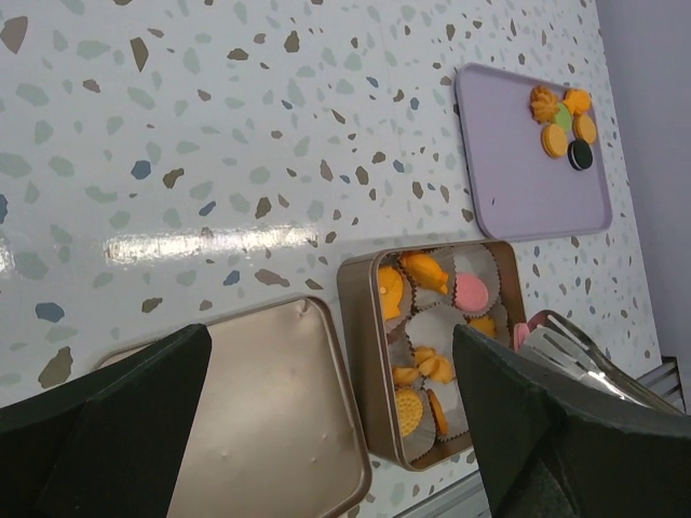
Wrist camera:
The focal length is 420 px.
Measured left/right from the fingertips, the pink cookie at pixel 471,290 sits 135 mm to the right.
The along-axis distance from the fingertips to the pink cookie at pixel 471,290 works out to 192 mm.
